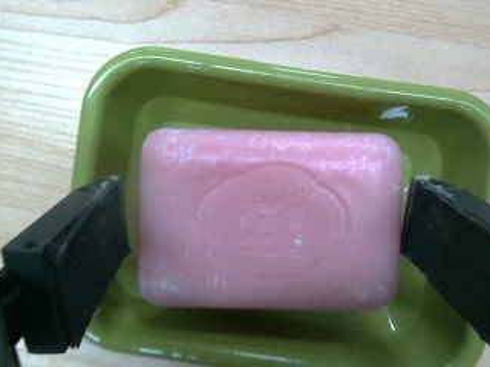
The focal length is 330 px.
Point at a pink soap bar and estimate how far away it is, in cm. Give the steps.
Position in the image: (270, 205)
Edge pixels: (140, 217), (400, 223)
Size in the image = √((400 - 140)² + (223 - 217)²) = 260 px
Physical size ≈ 6.1 cm
Distance = focal length × physical size / size in the image = 330 × 6.1 / 260 = 7.7 cm
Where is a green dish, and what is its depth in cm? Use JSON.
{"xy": [160, 87], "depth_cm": 10.4}
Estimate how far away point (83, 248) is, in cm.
7.0
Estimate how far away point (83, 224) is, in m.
0.07
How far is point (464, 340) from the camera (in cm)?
9.2
